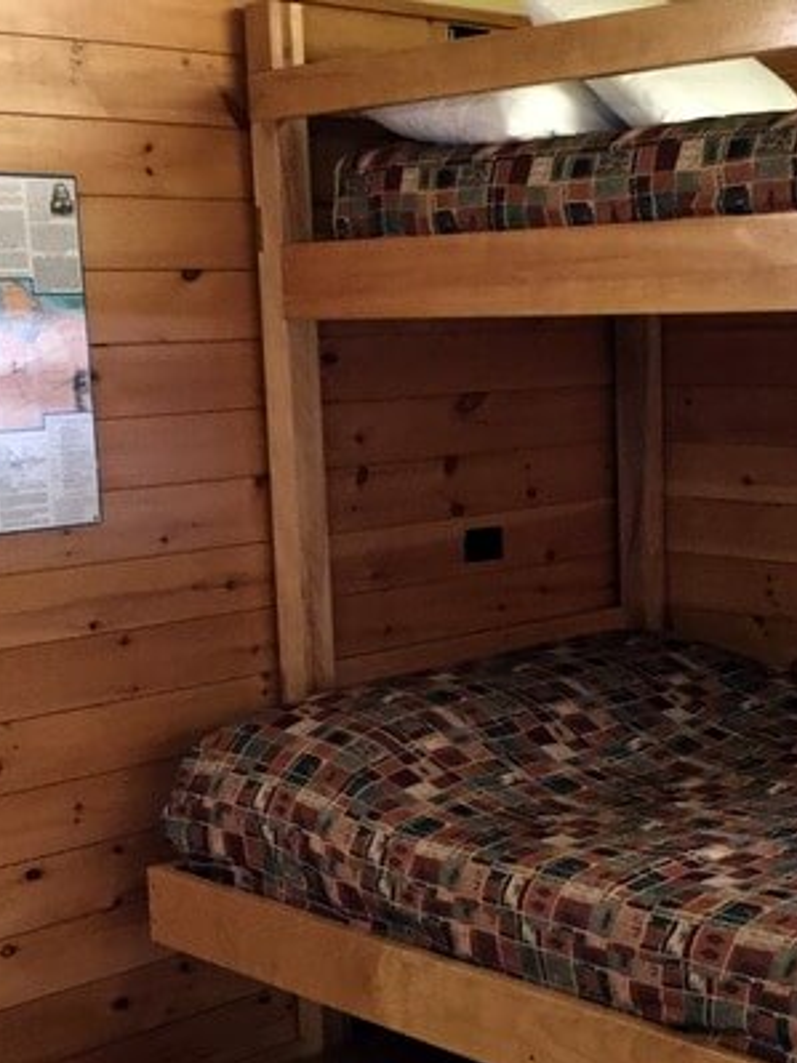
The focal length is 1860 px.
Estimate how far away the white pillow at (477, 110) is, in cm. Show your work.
Edges: (364, 115), (621, 125)
Real span ≈ 37.9 cm
Span in the image = sqrt((621 - 364)^2 + (125 - 115)^2) = 257 px
Distance from the camera = focal length * real span / span in the image = 1860 * 37.9 / 257 = 274.3 cm
